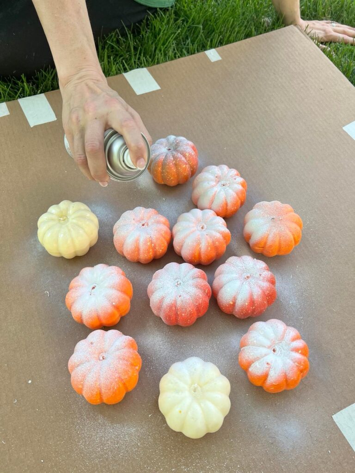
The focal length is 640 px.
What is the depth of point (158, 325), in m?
0.78
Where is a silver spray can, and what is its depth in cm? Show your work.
Pixel: (118, 156)
Opposite edges: (64, 135), (144, 171)
Size in pixels = sqrt((144 - 64)^2 + (171 - 135)^2) = 88 px
Actual size ≈ 9.8 cm
Distance from the camera = focal length * actual size / size in pixels = 640 * 9.8 / 88 = 71.3 cm
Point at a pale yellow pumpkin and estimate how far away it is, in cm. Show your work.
Pixel: (68, 229)
Opposite edges: (38, 235), (98, 223)
Size in pixels = sqrt((98 - 38)^2 + (235 - 223)^2) = 61 px
Actual size ≈ 7.7 cm
Distance from the camera = focal length * actual size / size in pixels = 640 * 7.7 / 61 = 80.8 cm
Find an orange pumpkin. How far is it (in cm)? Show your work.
Pixel: (104, 366)
Opposite edges: (86, 400), (122, 334)
Size in pixels = sqrt((122 - 86)^2 + (400 - 334)^2) = 75 px
Actual size ≈ 8.2 cm
Distance from the camera = focal length * actual size / size in pixels = 640 * 8.2 / 75 = 70.0 cm
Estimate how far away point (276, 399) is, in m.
0.73
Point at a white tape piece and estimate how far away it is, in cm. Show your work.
Pixel: (37, 110)
Opposite edges: (19, 98), (53, 121)
Size in pixels = sqrt((53 - 19)^2 + (121 - 98)^2) = 41 px
Actual size ≈ 6.3 cm
Distance from the camera = focal length * actual size / size in pixels = 640 * 6.3 / 41 = 98.3 cm
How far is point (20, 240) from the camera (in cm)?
84.3
